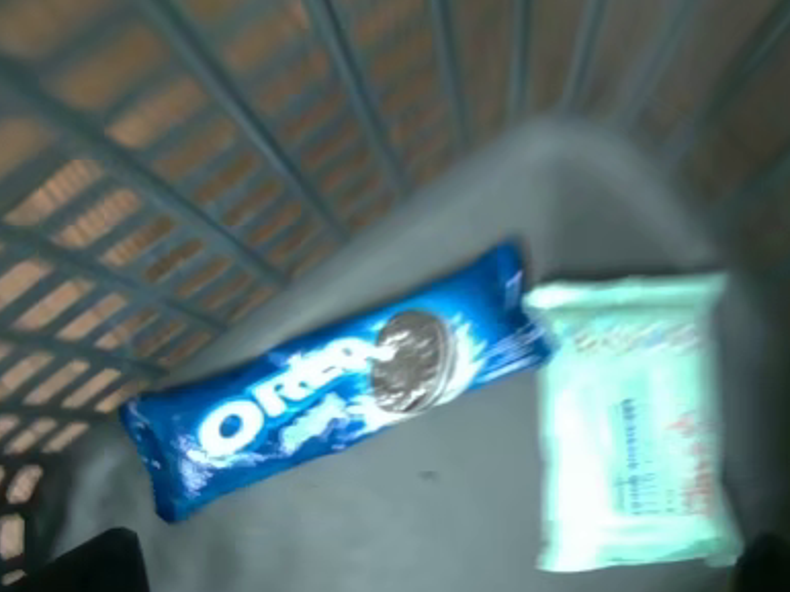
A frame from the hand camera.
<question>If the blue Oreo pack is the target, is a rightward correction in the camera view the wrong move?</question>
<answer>yes</answer>
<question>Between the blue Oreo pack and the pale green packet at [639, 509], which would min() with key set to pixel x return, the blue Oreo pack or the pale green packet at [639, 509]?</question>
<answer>the blue Oreo pack</answer>
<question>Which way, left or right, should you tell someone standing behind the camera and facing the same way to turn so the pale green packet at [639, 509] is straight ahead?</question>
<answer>right</answer>
